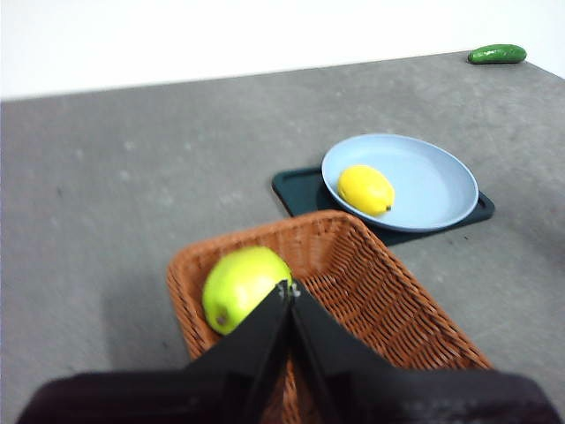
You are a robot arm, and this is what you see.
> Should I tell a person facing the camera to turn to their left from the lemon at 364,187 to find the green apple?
no
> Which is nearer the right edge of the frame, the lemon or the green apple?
the lemon
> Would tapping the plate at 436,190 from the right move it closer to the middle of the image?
yes
